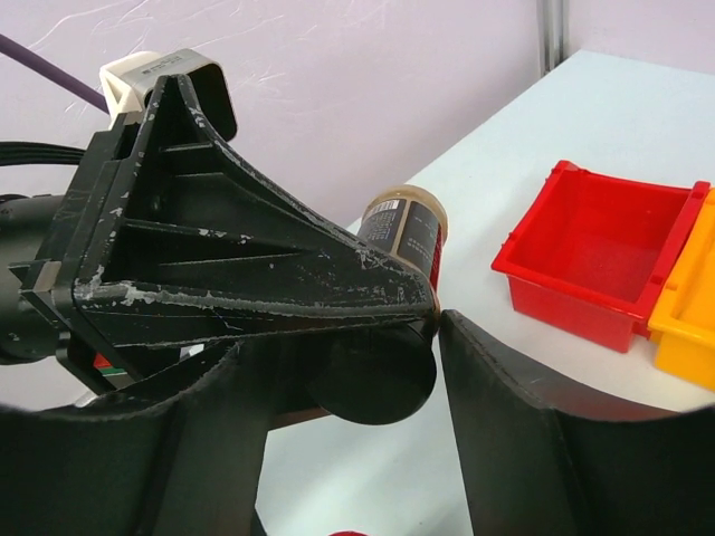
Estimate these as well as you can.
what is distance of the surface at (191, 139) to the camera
Depth: 146mm.
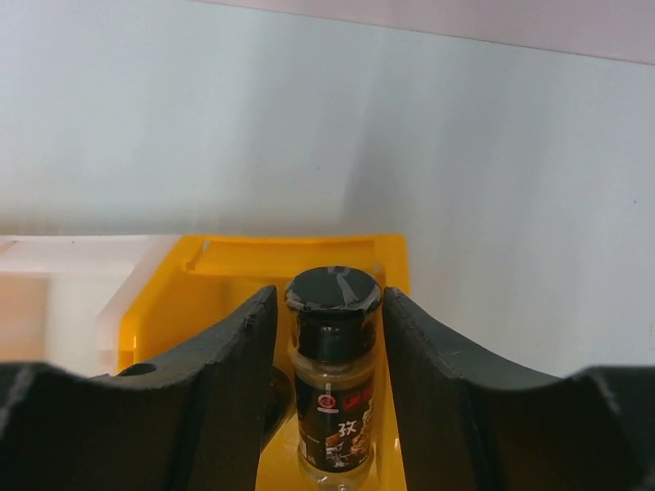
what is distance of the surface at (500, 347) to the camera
Depth: 218mm.
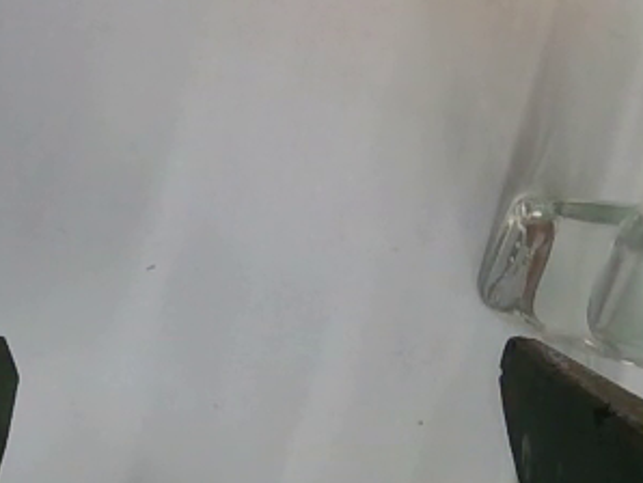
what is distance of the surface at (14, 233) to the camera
Depth: 243mm.
